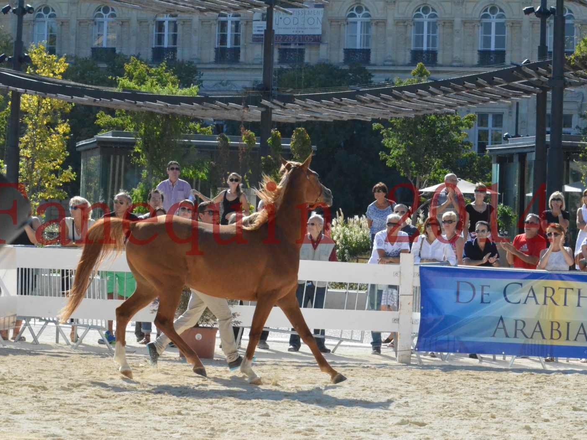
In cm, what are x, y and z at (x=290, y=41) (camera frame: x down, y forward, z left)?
(-1185, 6028, 18)

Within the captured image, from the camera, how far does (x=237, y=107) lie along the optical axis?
56.8ft

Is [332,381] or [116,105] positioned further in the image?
[116,105]

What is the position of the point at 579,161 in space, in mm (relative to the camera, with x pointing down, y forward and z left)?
(-1420, 21889, -6897)

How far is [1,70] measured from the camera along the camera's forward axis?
17051 mm

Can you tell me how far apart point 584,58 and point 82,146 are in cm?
1987

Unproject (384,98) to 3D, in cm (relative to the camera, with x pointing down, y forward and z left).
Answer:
(-210, 1571, -157)

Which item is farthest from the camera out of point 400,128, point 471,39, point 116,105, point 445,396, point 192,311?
point 471,39

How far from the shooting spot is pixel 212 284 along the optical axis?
27.0 ft

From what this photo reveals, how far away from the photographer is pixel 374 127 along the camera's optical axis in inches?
1589

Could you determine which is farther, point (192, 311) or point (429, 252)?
point (429, 252)

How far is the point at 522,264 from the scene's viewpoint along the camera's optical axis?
35.6 feet

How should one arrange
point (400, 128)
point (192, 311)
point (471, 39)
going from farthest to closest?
point (471, 39) > point (400, 128) > point (192, 311)

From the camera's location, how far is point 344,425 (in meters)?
6.17

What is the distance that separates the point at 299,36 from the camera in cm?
6003

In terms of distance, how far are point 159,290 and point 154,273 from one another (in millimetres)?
157

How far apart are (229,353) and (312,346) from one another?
0.90 meters

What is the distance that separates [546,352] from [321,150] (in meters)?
40.7

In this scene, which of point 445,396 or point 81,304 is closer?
point 445,396

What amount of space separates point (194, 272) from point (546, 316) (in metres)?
4.01

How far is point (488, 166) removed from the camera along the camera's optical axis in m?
44.5

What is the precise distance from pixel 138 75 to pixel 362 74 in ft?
57.8

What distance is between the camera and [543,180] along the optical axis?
15.2 metres
